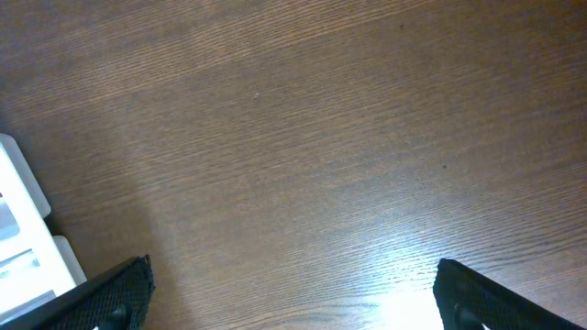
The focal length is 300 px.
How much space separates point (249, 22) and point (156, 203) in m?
0.194

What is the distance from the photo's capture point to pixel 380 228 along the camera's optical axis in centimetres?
29.1

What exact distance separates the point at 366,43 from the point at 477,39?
10.3cm

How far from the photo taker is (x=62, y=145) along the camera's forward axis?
28.5 cm

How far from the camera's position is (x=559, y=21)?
0.892ft

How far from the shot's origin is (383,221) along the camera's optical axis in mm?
291

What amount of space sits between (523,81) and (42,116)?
0.458 metres

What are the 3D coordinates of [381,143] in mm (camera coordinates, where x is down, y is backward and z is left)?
(-19, -284, -86)

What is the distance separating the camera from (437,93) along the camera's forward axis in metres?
0.279

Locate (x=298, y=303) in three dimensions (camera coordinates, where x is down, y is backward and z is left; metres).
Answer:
(0.141, -0.299, -0.008)

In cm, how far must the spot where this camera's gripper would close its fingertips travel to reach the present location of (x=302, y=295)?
22.6

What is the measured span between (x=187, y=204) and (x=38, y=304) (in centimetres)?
17.3

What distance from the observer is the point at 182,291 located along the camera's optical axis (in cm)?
29.9

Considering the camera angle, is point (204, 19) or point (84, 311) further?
point (204, 19)

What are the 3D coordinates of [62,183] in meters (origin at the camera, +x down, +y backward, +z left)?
(0.020, -0.289, 0.223)

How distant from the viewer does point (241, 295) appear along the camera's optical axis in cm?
29.9

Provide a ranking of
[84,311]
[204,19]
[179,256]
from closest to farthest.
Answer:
[84,311], [204,19], [179,256]

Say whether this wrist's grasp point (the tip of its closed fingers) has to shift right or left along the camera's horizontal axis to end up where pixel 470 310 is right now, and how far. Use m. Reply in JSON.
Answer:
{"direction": "right", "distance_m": 0.047}

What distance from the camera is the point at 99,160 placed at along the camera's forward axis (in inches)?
11.28

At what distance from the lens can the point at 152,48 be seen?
27.6 cm

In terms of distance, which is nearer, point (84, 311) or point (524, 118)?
point (84, 311)

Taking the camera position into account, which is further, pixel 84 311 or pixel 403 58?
pixel 403 58

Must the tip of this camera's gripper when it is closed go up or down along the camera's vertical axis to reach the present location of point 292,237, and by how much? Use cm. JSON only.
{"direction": "down", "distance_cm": 3.8}

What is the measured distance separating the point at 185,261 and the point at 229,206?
0.072 meters

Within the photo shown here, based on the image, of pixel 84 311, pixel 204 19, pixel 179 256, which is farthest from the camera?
pixel 179 256

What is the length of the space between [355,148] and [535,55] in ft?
0.617

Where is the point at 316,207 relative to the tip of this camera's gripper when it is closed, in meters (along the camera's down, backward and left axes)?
(0.008, -0.195, -0.026)
